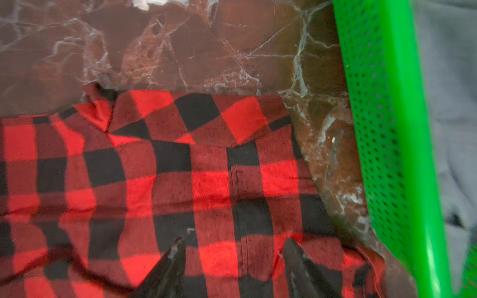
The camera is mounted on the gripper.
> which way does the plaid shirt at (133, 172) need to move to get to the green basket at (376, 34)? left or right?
right
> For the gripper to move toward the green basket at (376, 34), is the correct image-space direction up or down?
up
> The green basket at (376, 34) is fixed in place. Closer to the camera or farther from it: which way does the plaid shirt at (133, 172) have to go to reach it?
closer
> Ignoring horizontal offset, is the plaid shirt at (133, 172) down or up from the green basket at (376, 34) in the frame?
down
